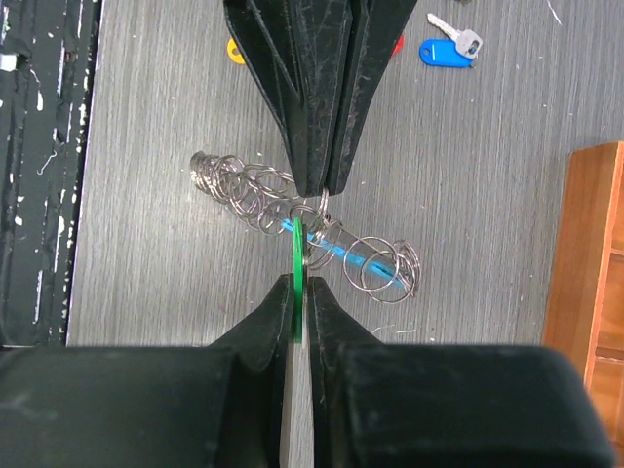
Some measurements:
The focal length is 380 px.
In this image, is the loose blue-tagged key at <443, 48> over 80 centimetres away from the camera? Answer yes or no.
No.
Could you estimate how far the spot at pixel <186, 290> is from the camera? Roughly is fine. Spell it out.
Thirty centimetres.
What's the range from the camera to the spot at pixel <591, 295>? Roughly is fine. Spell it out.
Thirty centimetres.
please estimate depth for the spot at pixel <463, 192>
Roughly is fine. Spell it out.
Thirty-three centimetres.
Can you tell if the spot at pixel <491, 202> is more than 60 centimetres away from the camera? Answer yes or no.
No.
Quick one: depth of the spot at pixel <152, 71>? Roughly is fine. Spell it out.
Twenty-nine centimetres.
